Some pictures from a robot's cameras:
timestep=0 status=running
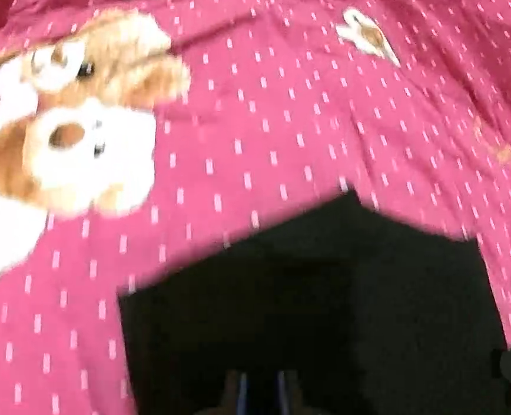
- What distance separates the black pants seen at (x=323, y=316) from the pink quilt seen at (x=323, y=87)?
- About 163 millimeters
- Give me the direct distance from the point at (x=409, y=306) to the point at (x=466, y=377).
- About 60 millimeters
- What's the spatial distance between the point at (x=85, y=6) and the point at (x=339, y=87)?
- About 201 millimeters
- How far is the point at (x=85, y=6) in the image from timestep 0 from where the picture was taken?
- About 226 millimeters
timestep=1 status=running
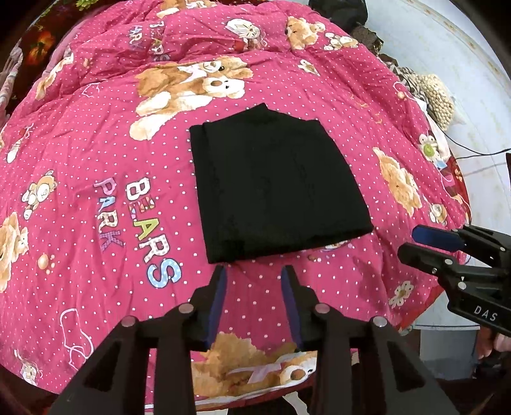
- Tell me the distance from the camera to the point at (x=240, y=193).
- About 232 millimeters
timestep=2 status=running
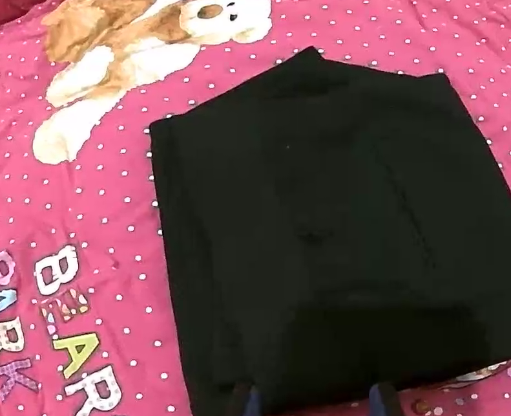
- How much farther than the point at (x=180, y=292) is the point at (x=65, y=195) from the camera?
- About 42 millimeters
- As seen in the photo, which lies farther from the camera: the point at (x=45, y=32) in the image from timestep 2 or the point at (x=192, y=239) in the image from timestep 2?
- The point at (x=45, y=32) in the image from timestep 2
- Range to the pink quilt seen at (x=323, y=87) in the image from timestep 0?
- About 247 millimeters
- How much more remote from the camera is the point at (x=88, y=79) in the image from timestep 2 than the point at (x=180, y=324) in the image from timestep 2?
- About 97 millimeters
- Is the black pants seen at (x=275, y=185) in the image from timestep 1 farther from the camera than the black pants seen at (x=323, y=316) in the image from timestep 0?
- Yes
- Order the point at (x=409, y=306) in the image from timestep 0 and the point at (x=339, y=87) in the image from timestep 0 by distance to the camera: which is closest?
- The point at (x=409, y=306) in the image from timestep 0
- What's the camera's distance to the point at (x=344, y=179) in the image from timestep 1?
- About 265 millimeters
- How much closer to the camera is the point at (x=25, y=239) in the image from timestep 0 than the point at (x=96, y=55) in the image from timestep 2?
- 157 millimeters
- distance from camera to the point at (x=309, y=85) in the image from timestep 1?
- About 344 millimeters
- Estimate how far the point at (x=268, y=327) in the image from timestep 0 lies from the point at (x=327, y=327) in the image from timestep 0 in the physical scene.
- About 29 millimeters
